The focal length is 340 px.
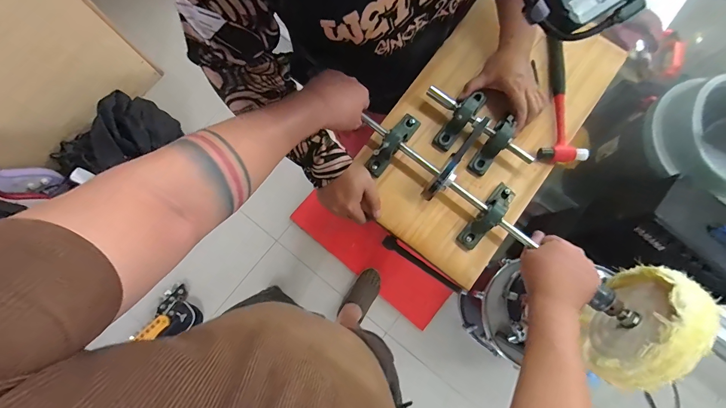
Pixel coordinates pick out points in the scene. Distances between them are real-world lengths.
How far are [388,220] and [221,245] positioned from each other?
1070 millimetres

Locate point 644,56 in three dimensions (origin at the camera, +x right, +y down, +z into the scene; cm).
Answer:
(61.6, -32.2, 74.8)

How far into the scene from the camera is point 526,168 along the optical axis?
591mm

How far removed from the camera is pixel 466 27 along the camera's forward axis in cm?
63.8

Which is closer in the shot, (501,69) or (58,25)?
(501,69)

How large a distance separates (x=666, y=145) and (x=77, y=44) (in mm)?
1862

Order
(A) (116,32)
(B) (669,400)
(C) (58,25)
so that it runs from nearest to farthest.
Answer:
(C) (58,25)
(A) (116,32)
(B) (669,400)

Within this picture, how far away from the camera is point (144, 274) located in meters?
0.282

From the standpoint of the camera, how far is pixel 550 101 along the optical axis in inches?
23.74

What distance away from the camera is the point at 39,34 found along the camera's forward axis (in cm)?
109.0

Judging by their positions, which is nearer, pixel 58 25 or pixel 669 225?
pixel 669 225

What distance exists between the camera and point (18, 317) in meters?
0.182

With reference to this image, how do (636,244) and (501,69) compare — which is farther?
(636,244)

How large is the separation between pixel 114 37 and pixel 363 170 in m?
1.282

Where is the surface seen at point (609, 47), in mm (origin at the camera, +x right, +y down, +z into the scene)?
(442, -280, 613)

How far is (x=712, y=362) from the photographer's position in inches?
58.80

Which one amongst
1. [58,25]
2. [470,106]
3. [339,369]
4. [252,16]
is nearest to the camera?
[339,369]

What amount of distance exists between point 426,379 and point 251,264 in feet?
2.714

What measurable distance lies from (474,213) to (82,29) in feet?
4.670

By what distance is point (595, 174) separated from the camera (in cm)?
118.4

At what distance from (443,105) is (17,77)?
55.40 inches

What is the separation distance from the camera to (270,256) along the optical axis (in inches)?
57.38

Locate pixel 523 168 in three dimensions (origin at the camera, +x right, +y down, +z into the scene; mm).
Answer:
(276, -60, 589)
